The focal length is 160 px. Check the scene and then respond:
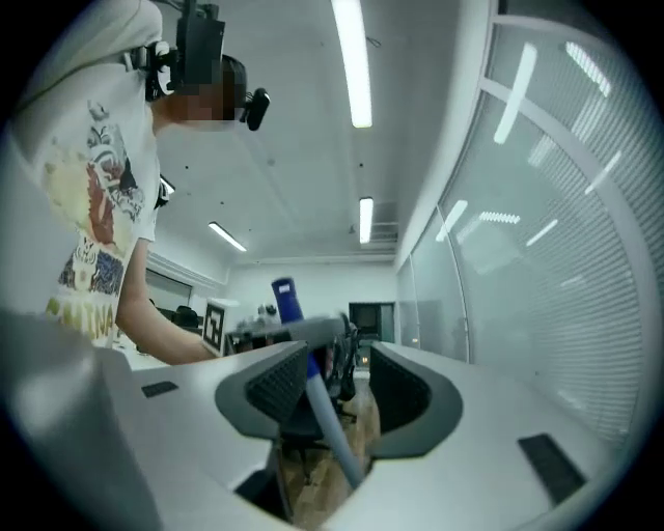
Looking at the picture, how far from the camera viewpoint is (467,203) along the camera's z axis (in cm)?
111.2

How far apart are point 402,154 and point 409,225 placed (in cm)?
131.5

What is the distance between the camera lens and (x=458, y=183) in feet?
3.90

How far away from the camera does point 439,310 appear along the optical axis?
68.50 inches

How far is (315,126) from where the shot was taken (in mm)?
1843

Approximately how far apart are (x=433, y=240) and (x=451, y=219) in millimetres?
521

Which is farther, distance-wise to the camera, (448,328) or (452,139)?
(448,328)

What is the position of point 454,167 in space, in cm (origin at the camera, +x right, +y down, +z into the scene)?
(115.6, -94.3, 113.0)

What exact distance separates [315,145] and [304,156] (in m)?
0.27

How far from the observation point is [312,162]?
7.851 ft

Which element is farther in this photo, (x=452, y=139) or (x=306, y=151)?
(x=306, y=151)

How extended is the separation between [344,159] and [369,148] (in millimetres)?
453

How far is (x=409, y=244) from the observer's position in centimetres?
289.0

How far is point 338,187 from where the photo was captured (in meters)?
2.88

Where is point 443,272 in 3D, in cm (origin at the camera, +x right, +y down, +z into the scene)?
(131.6, 7.6, 166.1)

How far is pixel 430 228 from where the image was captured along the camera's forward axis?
1971 millimetres

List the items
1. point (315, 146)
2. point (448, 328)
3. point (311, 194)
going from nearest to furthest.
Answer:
1. point (448, 328)
2. point (315, 146)
3. point (311, 194)
